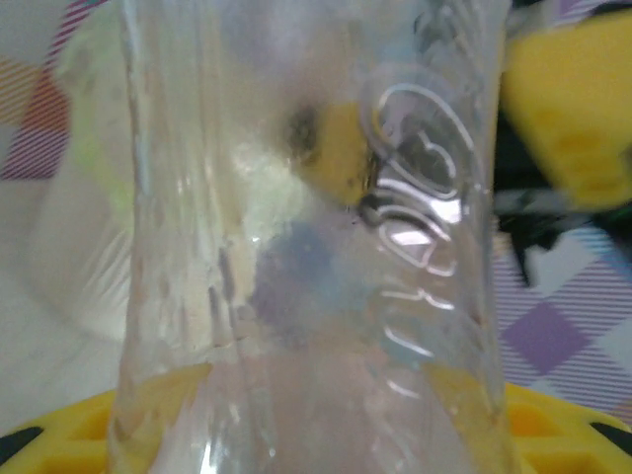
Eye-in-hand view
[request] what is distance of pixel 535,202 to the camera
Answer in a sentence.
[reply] The range from the camera to pixel 535,202 is 177 millimeters.
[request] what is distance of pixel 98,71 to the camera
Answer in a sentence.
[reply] The range from the camera to pixel 98,71 is 306 millimeters.
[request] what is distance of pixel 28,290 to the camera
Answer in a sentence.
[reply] The range from the camera to pixel 28,290 is 423 millimeters.
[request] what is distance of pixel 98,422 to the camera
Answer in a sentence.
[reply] The range from the camera to pixel 98,422 is 66 millimeters.
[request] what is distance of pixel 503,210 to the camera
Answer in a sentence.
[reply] The range from the camera to pixel 503,210 is 190 millimeters.
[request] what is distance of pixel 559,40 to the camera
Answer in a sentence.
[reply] The range from the camera to pixel 559,40 is 92 millimeters.
